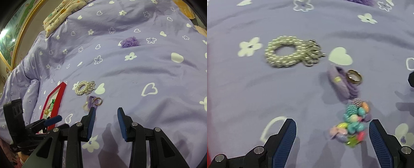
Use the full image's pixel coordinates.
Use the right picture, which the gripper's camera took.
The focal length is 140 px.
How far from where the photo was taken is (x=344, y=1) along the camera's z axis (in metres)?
0.293

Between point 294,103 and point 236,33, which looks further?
point 236,33

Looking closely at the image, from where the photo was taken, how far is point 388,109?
16.4 centimetres

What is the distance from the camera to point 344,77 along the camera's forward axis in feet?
0.599

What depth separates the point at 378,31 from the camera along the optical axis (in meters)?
0.254

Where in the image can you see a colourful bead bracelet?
(353,123)

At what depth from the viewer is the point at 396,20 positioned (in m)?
0.288

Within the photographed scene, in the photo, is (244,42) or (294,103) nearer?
(294,103)

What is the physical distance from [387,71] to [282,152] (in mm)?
196

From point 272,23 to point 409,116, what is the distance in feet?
0.885

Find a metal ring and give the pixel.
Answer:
(359, 77)

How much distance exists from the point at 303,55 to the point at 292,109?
8.1 centimetres

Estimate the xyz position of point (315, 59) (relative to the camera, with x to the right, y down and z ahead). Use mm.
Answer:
(7, -36, 213)

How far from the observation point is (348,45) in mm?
233

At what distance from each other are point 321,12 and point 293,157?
270 millimetres

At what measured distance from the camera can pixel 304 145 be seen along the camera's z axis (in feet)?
0.464

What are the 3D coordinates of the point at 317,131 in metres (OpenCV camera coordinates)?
(0.007, 0.051, 0.151)

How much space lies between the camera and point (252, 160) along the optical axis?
0.221 feet

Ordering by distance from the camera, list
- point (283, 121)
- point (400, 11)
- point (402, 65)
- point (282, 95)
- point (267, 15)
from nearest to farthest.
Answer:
point (283, 121)
point (282, 95)
point (402, 65)
point (267, 15)
point (400, 11)

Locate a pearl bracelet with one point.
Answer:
[290,51]
